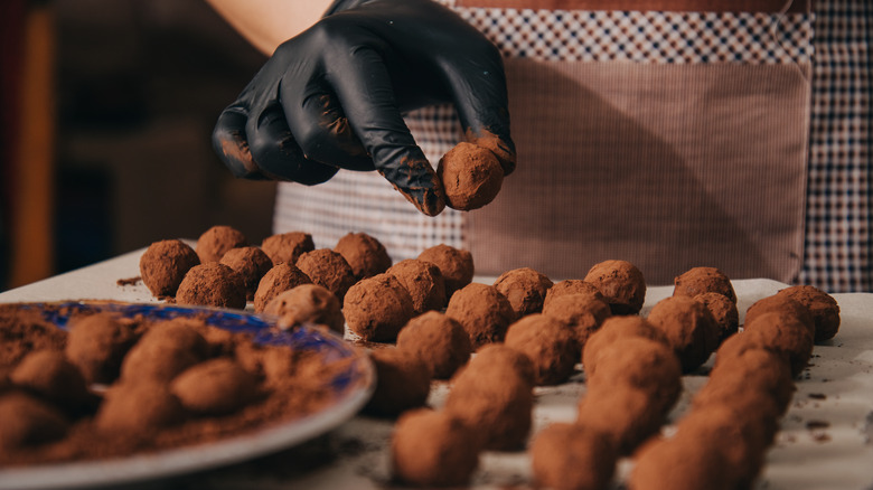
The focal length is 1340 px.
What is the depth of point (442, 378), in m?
0.464
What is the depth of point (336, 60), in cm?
54.7
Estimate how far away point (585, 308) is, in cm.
47.6
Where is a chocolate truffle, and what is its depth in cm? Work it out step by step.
Pixel: (639, 370)
Edges: (598, 358), (681, 383)
Span in the image = √((681 - 598)² + (383 - 358)²) = 87 px
Actual span ≈ 2.7 cm
Distance = focal length · actual span / span in the image = 1340 · 2.7 / 87 = 41.6 cm
